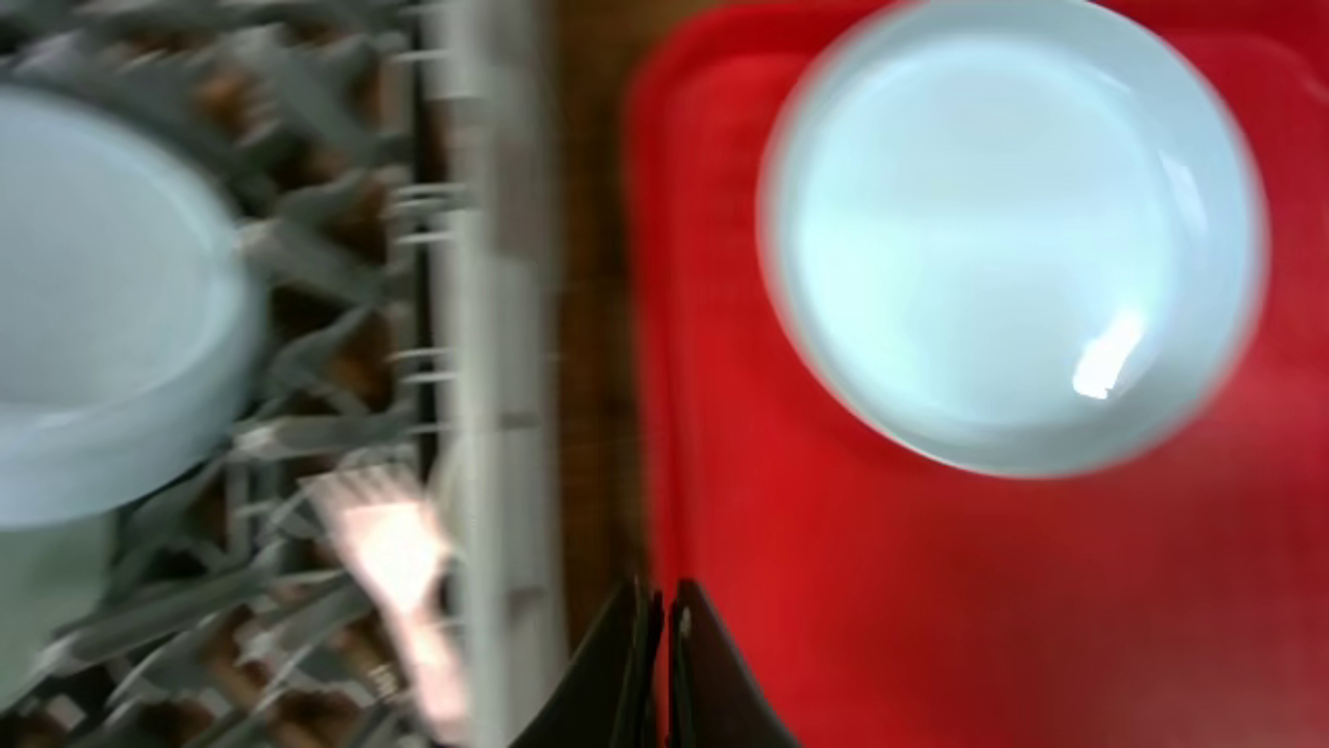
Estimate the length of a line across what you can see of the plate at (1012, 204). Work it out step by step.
Actual size ≈ 20.0 cm
Edges: (763, 244), (1263, 234)
Size in pixels = √((1263 - 763)² + (244 - 234)²) = 500 px
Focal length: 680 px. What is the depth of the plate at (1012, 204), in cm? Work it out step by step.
Distance = focal length × actual size / size in pixels = 680 × 20.0 / 500 = 27.2 cm
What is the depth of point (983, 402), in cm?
26.4
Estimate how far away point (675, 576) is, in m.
0.259
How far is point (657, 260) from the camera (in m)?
0.266
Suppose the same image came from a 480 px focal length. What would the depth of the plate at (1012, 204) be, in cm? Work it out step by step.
Distance = focal length × actual size / size in pixels = 480 × 20.0 / 500 = 19.2 cm
